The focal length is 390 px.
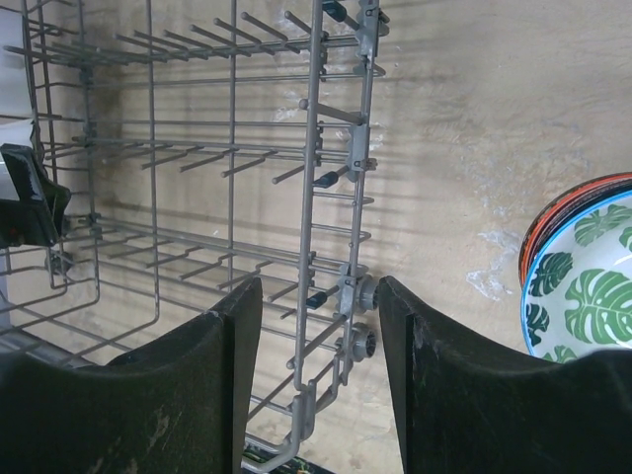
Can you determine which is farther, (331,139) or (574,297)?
(331,139)

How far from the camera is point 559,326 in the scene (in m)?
0.208

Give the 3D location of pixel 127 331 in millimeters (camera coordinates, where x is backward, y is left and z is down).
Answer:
(-542, 274, 125)

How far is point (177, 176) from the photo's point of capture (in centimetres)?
45.5

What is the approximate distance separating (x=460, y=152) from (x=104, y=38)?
450 millimetres

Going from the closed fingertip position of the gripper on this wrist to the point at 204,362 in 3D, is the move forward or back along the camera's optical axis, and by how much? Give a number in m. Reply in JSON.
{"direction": "back", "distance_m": 0.072}

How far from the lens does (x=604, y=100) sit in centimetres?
26.9

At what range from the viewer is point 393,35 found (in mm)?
324

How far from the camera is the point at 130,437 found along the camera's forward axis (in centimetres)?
5.5

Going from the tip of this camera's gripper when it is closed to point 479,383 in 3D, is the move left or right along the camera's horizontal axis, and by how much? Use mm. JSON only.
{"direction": "right", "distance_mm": 23}

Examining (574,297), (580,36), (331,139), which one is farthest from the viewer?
(331,139)

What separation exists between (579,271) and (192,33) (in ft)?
1.395

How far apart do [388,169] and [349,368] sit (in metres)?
0.174

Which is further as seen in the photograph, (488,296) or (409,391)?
(488,296)

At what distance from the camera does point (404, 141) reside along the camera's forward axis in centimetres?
33.4

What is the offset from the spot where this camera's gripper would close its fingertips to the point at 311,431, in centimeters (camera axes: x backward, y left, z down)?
(-10.3, 0.6, 10.8)

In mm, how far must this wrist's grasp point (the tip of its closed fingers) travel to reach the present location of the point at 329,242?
232

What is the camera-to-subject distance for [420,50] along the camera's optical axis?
31.7cm

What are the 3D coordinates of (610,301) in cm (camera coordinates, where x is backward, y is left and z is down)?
(-21.2, -15.9, 3.3)

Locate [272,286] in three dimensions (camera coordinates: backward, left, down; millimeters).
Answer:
(-420, 55, 48)

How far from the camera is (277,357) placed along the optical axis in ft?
1.416

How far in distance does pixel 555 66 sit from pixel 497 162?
3.01 inches

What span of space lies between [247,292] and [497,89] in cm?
27.1

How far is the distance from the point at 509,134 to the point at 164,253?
401 millimetres

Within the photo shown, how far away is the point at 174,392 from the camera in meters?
0.062

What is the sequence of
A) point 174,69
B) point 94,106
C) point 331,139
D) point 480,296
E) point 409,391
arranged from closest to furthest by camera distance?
point 409,391 → point 480,296 → point 331,139 → point 174,69 → point 94,106

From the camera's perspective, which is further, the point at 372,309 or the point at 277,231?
the point at 277,231
